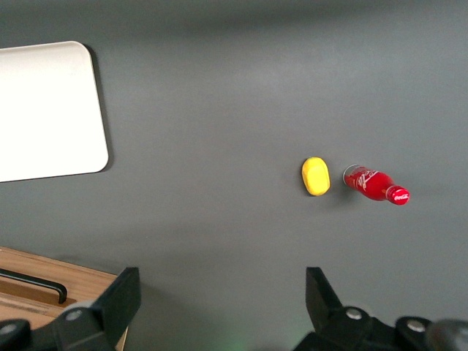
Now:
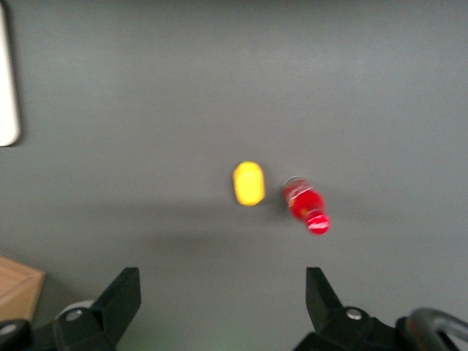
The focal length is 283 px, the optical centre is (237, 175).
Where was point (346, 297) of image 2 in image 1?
[409, 267]
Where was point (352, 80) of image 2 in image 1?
[393, 76]
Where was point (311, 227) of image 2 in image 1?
[395, 199]
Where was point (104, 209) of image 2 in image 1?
[188, 216]
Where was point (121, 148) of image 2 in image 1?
[199, 161]
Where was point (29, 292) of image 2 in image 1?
hidden
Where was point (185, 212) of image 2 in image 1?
[260, 209]
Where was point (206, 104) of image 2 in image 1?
[271, 112]
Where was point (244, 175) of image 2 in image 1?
[313, 169]
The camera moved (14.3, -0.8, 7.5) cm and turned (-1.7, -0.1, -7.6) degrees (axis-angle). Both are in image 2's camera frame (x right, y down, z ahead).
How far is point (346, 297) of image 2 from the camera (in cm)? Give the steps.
Match in image 1: (409, 267)
Lens distortion: small
Without the rotation = (409, 267) rotated by (1.7, 0.1, 7.6) degrees = (395, 280)
Disparity in x = 395 − 346 = 49 px
Pixels from centre = 395 − 237 = 158 px
Depth = (focal length × move right − pixels from centre × move ahead) / disparity = (283 × 14.3 − 158 × 7.5) / 49 = (4046.9 − 1185) / 49 = 2861.9 / 49 = 58.4 cm
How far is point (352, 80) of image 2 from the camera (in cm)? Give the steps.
Match in image 1: (393, 76)
Lens distortion: small
Without the rotation = (393, 76) rotated by (1.7, 0.1, 7.6) degrees = (408, 88)
Disparity in x = 408 − 352 = 56 px
Pixels from centre = 408 − 237 = 171 px
Depth = (focal length × move right − pixels from centre × move ahead) / disparity = (283 × 14.3 − 171 × 7.5) / 56 = (4046.9 − 1282.5) / 56 = 2764.4 / 56 = 49.4 cm
